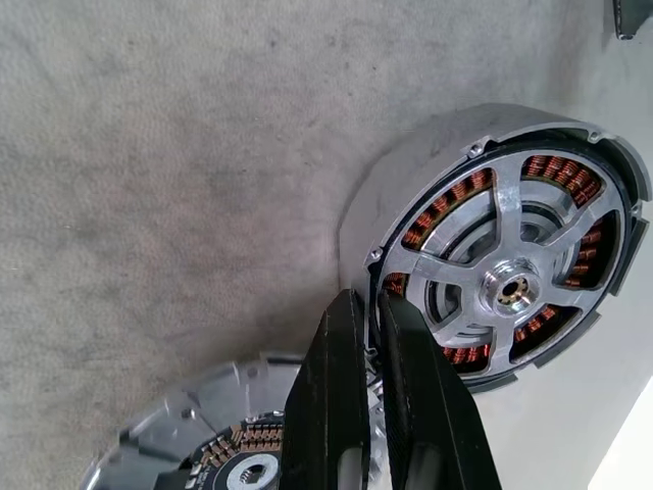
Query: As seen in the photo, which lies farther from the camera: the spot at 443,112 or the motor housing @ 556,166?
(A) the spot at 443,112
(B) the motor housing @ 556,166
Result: A
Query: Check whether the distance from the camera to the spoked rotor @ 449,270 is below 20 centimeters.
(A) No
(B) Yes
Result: B
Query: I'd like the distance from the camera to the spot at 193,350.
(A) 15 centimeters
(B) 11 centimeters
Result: B
